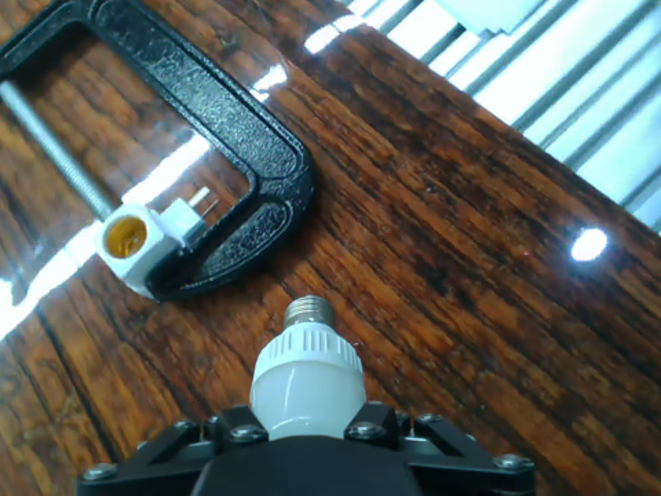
Input: Please tell me the depth of the point at (x=0, y=285) as seen from the camera.
Output: The point at (x=0, y=285) sits 43.9 centimeters from the camera.
Input: how far is the point at (x=19, y=194) from the point at (x=0, y=285) in real life
Output: The point at (x=0, y=285) and the point at (x=19, y=194) sit about 6.9 centimeters from each other.
Input: Determine the distance from the point at (x=402, y=178) to the point at (x=134, y=24).
Output: Between the point at (x=402, y=178) and the point at (x=134, y=24), the distance is 24.2 centimeters.
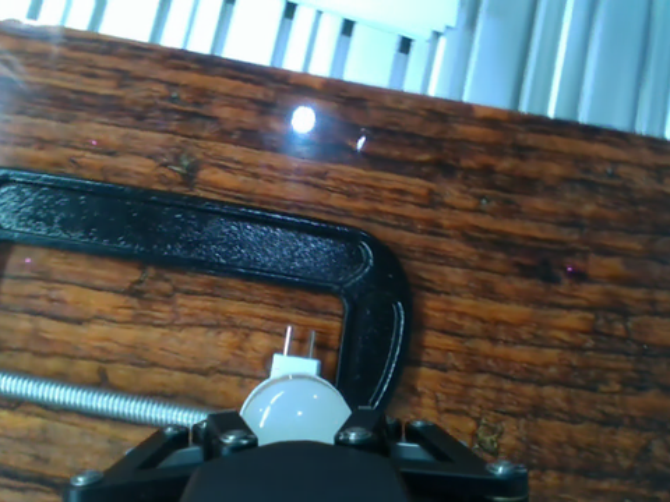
Input: Please tell me the depth of the point at (x=419, y=181) as seen from the camera.
Output: The point at (x=419, y=181) sits 40.5 centimeters from the camera.
Input: how far is the point at (x=211, y=137) from the point at (x=264, y=190) in real life
Output: The point at (x=264, y=190) and the point at (x=211, y=137) sit about 4.8 centimeters from each other.
Input: Determine the distance from the point at (x=552, y=184) to the point at (x=637, y=163).
Output: Between the point at (x=552, y=184) and the point at (x=637, y=163), the distance is 5.9 centimeters.
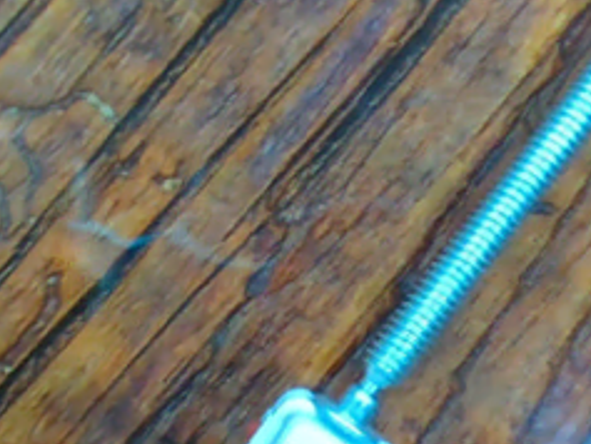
Input: Please tell me the depth of the point at (x=258, y=83) as seen from the camera.
Output: The point at (x=258, y=83) sits 35.8 centimeters from the camera.
Input: how far is the point at (x=482, y=310) from the point at (x=335, y=377) in real life
Output: The point at (x=335, y=377) and the point at (x=482, y=310) sit about 5.2 centimeters from each other.
Input: Determine the distance from the point at (x=430, y=203) to the point at (x=243, y=427).
Output: Between the point at (x=430, y=203) and the point at (x=243, y=427), the distance is 9.3 centimeters.
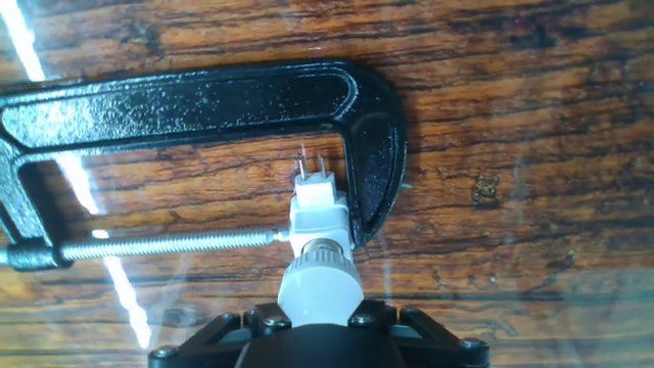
Input: Please tell me the depth of the point at (x=469, y=146) as seen from the camera.
Output: The point at (x=469, y=146) sits 31.7 centimeters from the camera.
Input: how far is the point at (x=100, y=320) from the point at (x=469, y=146) in real life
Output: The point at (x=469, y=146) and the point at (x=100, y=320) sit about 35.4 centimeters from each other.
Input: Determine the distance from the point at (x=398, y=197) to the point at (x=616, y=308).
Output: Between the point at (x=398, y=197) and the point at (x=616, y=308), the distance is 22.8 centimeters.
